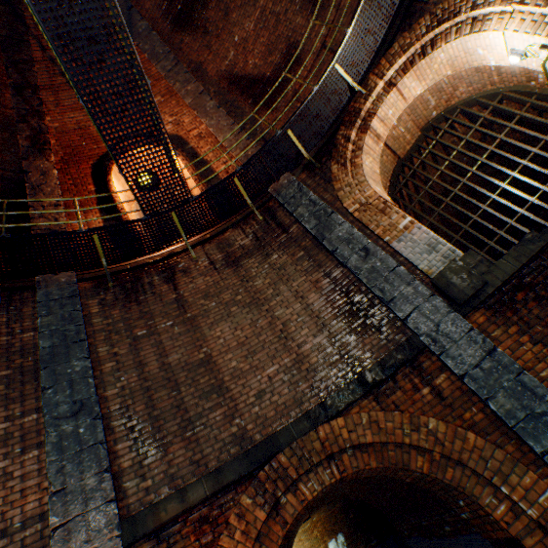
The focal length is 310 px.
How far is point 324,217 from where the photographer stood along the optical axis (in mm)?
6660

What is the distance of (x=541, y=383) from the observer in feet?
12.6

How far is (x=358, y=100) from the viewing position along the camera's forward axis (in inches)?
283

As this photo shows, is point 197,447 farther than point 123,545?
Yes

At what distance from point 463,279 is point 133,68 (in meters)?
6.20

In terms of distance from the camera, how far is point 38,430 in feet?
14.7

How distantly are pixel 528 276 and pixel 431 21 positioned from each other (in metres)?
5.18

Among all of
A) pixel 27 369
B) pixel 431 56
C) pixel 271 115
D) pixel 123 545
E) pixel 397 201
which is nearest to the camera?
pixel 123 545

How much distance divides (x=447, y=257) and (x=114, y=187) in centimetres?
829

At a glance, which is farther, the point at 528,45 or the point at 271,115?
the point at 271,115

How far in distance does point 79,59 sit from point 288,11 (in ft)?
20.7

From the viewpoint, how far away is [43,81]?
29.6 ft

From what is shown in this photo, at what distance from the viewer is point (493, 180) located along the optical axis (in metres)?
7.44

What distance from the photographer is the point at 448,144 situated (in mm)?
8340

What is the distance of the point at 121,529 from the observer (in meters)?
3.71

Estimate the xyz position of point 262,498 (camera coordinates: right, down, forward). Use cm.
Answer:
(-14, 295, 402)

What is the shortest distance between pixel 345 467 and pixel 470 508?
1.67 meters

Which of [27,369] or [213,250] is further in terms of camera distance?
[213,250]

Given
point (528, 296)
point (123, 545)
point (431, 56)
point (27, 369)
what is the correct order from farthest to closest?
point (431, 56)
point (27, 369)
point (528, 296)
point (123, 545)

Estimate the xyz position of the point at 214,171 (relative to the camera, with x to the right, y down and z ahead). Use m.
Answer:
(-1.70, -2.92, 9.03)

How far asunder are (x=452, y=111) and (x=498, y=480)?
8.72 metres

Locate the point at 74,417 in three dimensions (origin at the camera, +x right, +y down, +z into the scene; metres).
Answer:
(-2.86, 2.08, 4.53)

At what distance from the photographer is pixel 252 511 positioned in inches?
155
